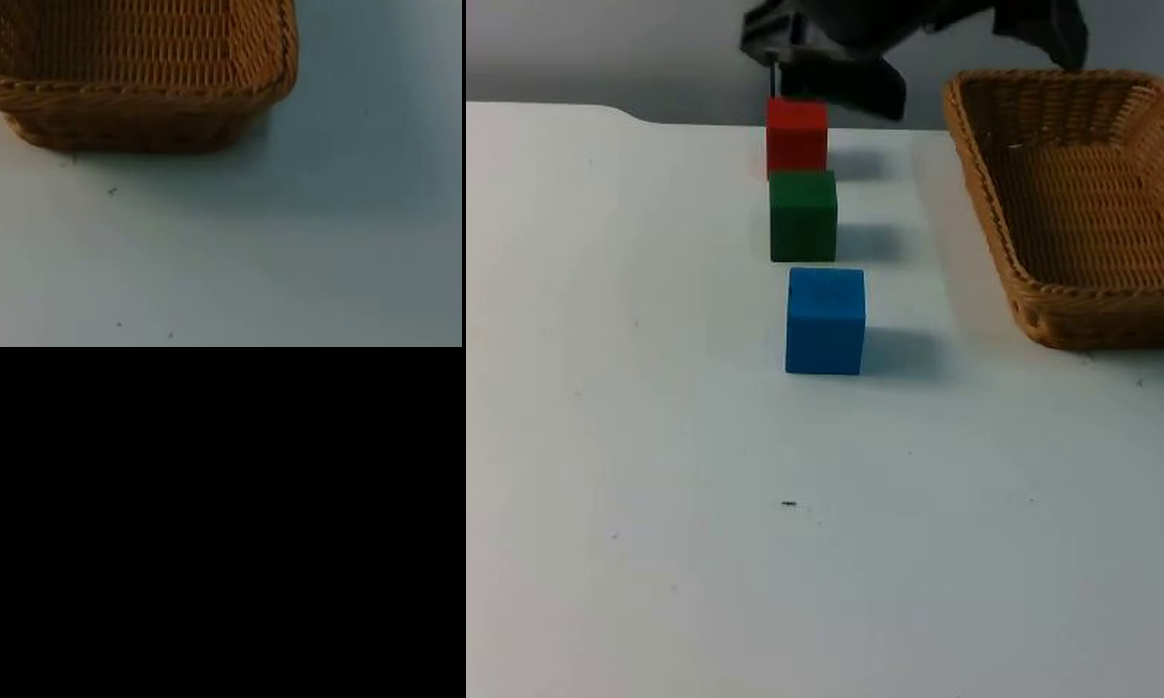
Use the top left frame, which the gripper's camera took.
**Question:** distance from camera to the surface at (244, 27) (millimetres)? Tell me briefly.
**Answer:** Looks like 590 millimetres.

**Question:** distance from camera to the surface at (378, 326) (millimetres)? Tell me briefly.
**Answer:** Looks like 467 millimetres.

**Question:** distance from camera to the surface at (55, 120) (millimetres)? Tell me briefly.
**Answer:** Looks like 507 millimetres.

